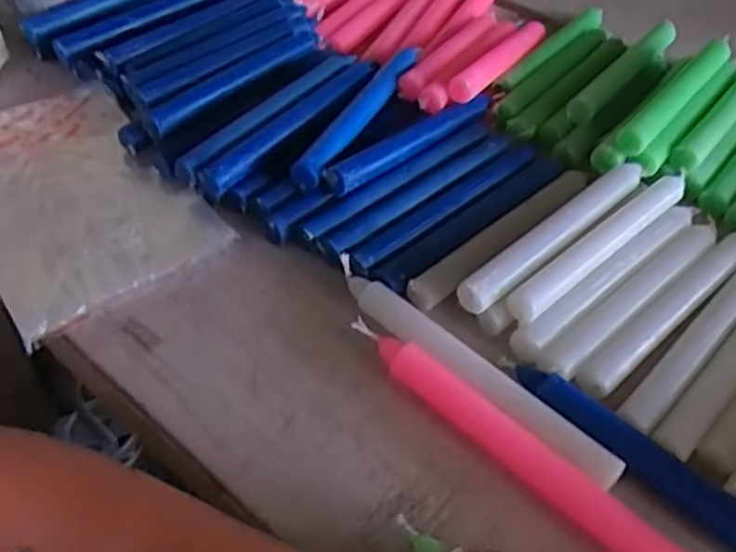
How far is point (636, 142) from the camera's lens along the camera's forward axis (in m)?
0.54

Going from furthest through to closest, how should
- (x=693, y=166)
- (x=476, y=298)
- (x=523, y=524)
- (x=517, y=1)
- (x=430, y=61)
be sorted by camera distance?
1. (x=517, y=1)
2. (x=430, y=61)
3. (x=693, y=166)
4. (x=476, y=298)
5. (x=523, y=524)

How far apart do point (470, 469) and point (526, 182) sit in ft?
0.81

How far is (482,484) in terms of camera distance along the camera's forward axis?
396 millimetres

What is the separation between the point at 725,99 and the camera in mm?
625

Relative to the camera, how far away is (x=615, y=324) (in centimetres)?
46.1

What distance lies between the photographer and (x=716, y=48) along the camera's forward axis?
646 mm

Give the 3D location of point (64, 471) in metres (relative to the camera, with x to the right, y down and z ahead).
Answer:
(-0.141, 0.091, 0.331)

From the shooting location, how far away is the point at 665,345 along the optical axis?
45.4 cm

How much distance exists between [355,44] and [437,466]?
45.5cm

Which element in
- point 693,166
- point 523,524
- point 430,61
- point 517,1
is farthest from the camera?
point 517,1

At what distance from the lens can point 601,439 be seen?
400 mm

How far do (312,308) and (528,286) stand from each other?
0.14 metres

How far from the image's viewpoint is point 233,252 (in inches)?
20.10

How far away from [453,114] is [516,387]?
0.879ft

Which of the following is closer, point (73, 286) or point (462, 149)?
point (73, 286)

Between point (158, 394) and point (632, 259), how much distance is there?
1.083ft

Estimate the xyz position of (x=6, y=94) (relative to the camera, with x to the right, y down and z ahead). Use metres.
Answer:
(-0.324, -0.163, 0.640)

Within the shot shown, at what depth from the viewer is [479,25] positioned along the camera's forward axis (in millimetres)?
723

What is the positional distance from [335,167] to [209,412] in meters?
0.20

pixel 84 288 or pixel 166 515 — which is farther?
pixel 84 288

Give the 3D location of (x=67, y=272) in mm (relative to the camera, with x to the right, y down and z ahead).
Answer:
(-209, -2, 494)
